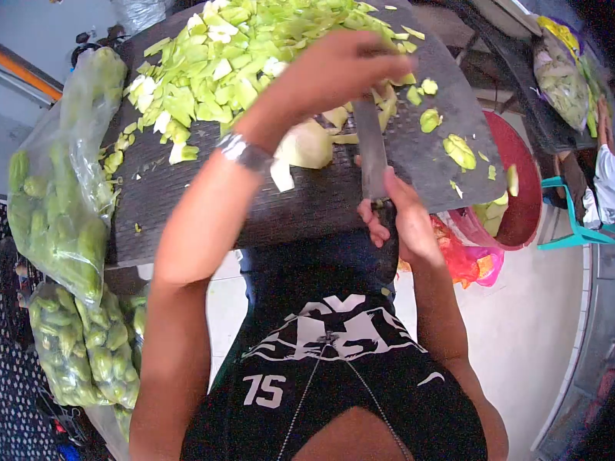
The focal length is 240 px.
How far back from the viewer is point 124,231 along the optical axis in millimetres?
360

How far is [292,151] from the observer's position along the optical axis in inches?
13.47

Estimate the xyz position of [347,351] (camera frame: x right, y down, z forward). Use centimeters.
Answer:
(5.2, 14.8, 26.4)

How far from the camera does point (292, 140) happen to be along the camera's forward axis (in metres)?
0.340

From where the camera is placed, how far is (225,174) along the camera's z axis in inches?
7.91

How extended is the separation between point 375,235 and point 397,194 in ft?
0.215

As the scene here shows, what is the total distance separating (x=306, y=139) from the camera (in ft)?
1.091

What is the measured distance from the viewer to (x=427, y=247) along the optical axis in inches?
10.72

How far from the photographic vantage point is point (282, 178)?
1.161 ft

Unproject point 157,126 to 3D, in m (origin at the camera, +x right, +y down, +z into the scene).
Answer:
(-0.286, -0.205, 0.361)

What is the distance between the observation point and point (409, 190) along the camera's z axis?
0.968ft

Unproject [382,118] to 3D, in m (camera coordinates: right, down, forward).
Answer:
(0.134, -0.191, 0.363)

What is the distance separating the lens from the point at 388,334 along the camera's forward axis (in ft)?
0.917
